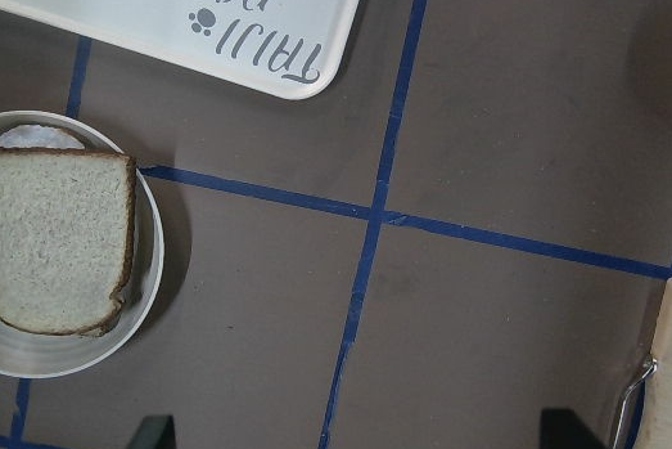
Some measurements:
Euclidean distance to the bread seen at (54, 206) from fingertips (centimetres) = 33
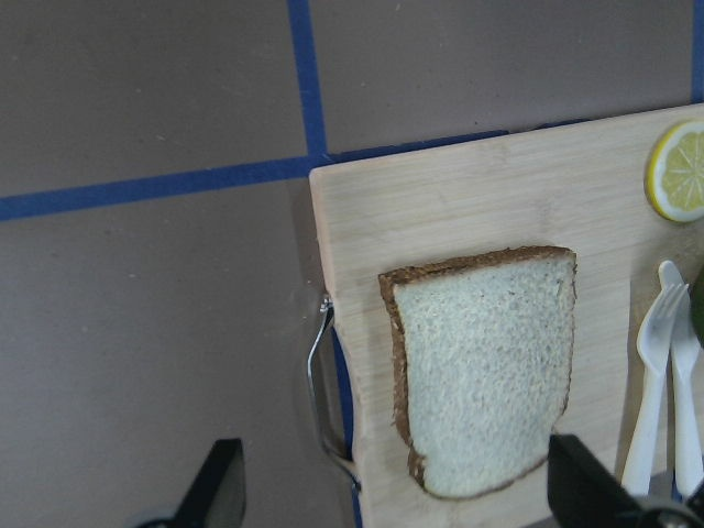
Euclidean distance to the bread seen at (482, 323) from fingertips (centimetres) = 12
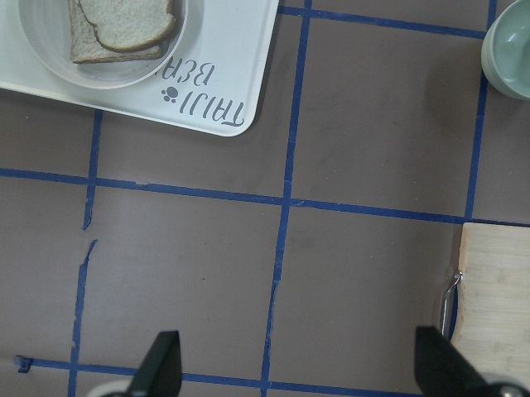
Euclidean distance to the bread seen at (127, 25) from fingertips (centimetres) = 41
